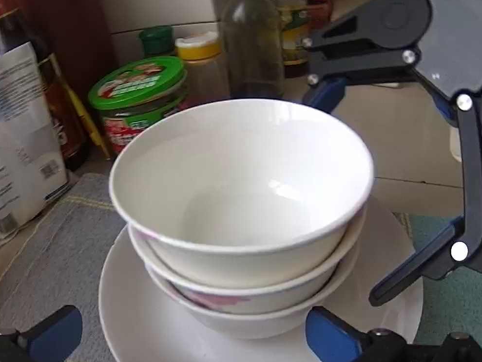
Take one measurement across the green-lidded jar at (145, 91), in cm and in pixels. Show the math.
Actual size ≈ 9.5 cm
Edges: (102, 121), (183, 66)
Apparent size = sqrt((183 - 102)^2 + (121 - 66)^2) = 98 px
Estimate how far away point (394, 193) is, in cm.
27.8
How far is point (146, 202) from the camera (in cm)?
15.8
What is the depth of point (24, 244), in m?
0.304
